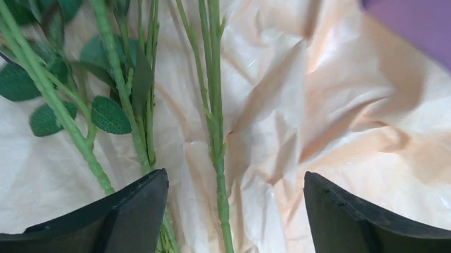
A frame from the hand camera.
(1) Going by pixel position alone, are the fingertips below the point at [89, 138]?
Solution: yes
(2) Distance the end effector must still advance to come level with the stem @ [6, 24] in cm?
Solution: 4.6 cm
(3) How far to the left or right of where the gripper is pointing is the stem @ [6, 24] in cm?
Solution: 10.6 cm left
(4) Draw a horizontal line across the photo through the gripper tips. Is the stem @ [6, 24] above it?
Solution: yes
